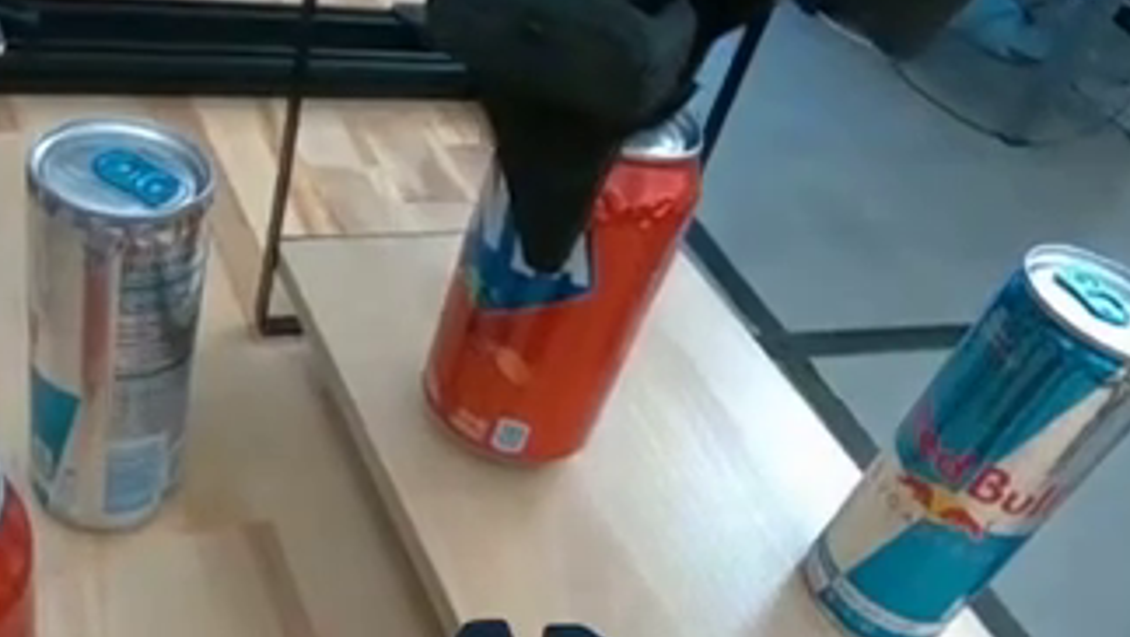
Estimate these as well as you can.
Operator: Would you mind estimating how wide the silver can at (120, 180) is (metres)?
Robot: 0.05
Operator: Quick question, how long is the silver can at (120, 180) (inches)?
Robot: 5
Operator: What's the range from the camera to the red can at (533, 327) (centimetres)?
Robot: 37
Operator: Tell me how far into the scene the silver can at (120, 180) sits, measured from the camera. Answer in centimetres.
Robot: 33
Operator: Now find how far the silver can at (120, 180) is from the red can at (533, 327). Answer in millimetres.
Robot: 134
